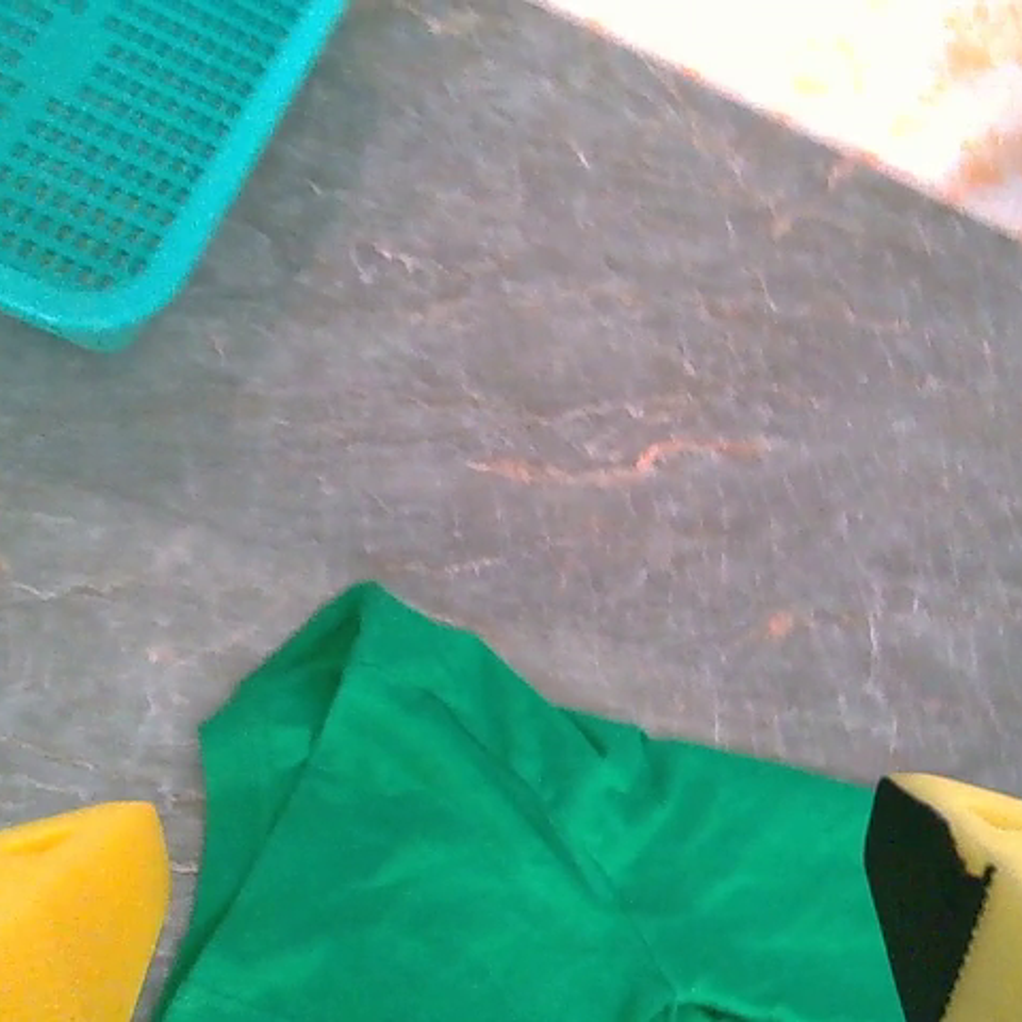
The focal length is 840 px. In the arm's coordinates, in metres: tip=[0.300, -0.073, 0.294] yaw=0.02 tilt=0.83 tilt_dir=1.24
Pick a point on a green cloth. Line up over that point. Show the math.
Green cloth: pixel (439, 846)
Where the gripper would land: (286, 795)
Gap right in the picture ~ 0.065 m
Gap up in the picture ~ -0.021 m
Picture right, in the arm's axes = (cos(yaw), sin(yaw)) = (cos(0.02), sin(0.02)) = (1.000, 0.020)
Picture up, in the arm's axes = (-sin(yaw), cos(yaw)) = (-0.020, 1.000)
Move = gap right * picture right + gap up * picture up = 0.065 * (1.000, 0.020) + (-0.021) * (-0.020, 1.000) = (0.065, -0.020) m
Target = tip + move = (0.300, -0.073) + (0.065, -0.020) = (0.365, -0.093) m
Distance to move = sqrt(0.065**2 + (-0.020)**2) = 0.068 m
Already lined up (within 0.02 m)? 0.068 >= 0.02, so no
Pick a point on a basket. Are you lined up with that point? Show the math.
Basket: pixel (41, 158)
Where the gripper would land: (286, 795)
Gap right in the picture ~ -0.134 m
Gap up in the picture ~ 0.286 m
Picture right, in the arm's axes = (cos(yaw), sin(yaw)) = (cos(0.02), sin(0.02)) = (1.000, 0.020)
Picture up, in the arm's axes = (-sin(yaw), cos(yaw)) = (-0.020, 1.000)
Move = gap right * picture right + gap up * picture up = -0.134 * (1.000, 0.020) + 0.286 * (-0.020, 1.000) = (-0.140, 0.283) m
Target = tip + move = (0.300, -0.073) + (-0.140, 0.283) = (0.160, 0.210) m
Distance to move = sqrt((-0.140)**2 + 0.283**2) = 0.316 m
Lined up (within 0.02 m)? 0.316 >= 0.02, so no
